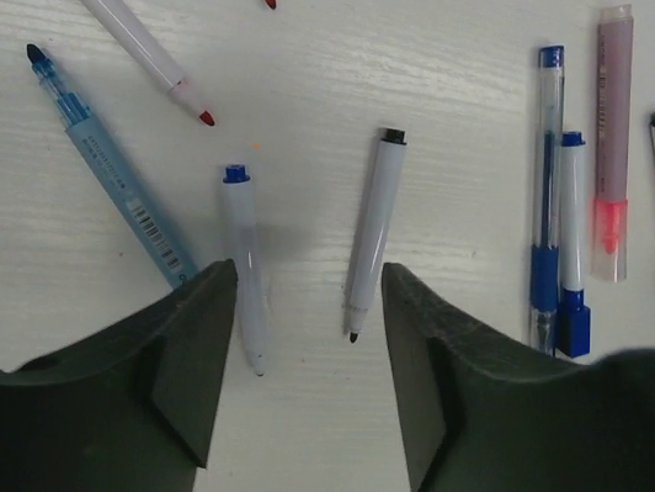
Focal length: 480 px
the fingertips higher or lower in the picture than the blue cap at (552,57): Lower.
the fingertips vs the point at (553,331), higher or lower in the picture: Higher.
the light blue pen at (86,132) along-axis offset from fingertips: 3 cm.
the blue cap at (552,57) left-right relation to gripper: Right.
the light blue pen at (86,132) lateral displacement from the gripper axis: 7 cm to the left.
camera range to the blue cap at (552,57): 19 cm.
